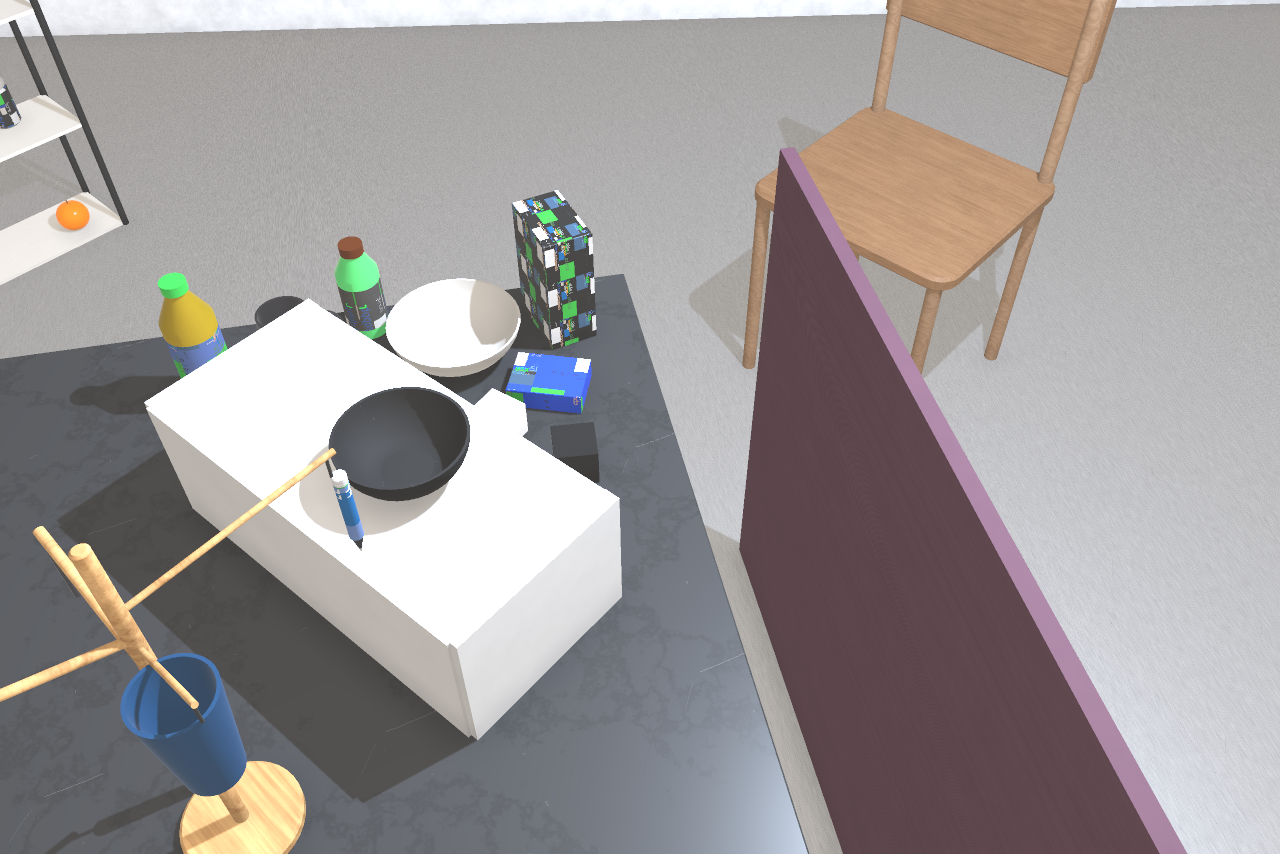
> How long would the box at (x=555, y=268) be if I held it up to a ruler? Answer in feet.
0.6 feet
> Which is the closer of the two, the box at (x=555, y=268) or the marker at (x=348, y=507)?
The marker
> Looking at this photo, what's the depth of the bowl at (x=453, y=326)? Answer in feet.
4.8 feet
